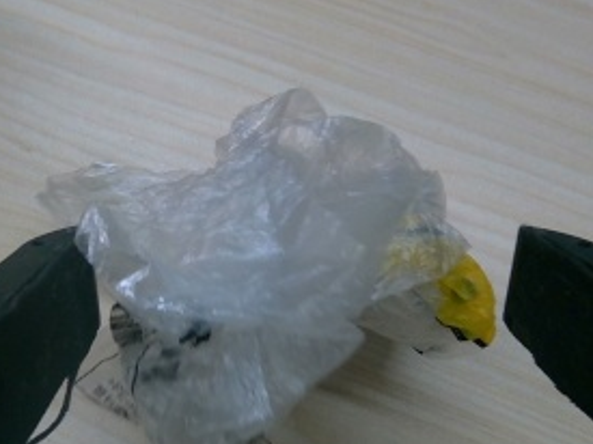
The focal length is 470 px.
Query: Where in the image can you see a pale wooden desk?
Result: (x=492, y=52)
Query: Depth estimate for the spot at pixel (x=425, y=335), please. In cm, please. A rough figure will do. Answer in a sentence.
Result: The spot at pixel (x=425, y=335) appears at a camera distance of 12 cm.
